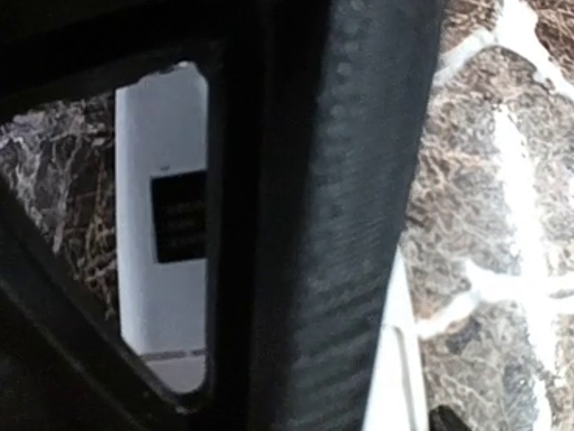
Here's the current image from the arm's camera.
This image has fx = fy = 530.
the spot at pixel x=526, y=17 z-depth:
12.6 centimetres
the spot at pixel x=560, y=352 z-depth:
10.4 centimetres
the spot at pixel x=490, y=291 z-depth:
10.9 centimetres
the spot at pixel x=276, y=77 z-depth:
4.0 centimetres
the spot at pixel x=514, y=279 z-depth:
10.9 centimetres
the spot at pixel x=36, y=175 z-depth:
12.4 centimetres
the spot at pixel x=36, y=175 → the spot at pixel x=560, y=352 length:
13.0 centimetres
